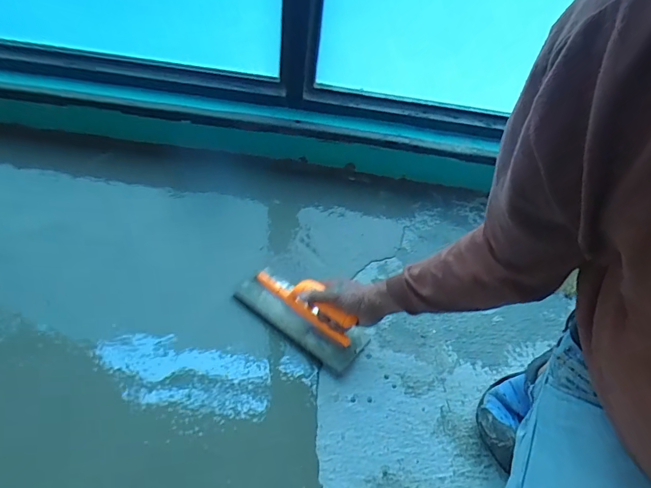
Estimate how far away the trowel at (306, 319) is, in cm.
74.2
